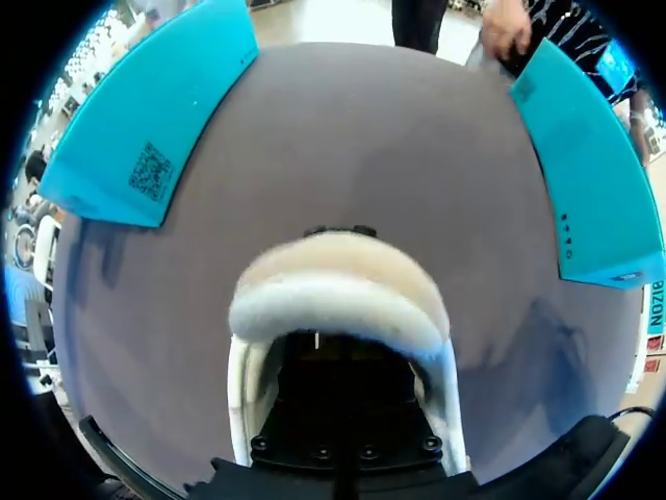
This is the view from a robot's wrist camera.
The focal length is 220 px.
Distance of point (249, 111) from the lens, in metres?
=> Depth: 0.181 m.
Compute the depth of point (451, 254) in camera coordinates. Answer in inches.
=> I'd estimate 6.0 in.
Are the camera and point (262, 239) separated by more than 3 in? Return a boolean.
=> True
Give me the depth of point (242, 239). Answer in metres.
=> Roughly 0.154 m from the viewpoint.
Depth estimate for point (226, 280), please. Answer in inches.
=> That's 5.8 in.
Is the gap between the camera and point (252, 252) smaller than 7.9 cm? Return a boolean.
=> False
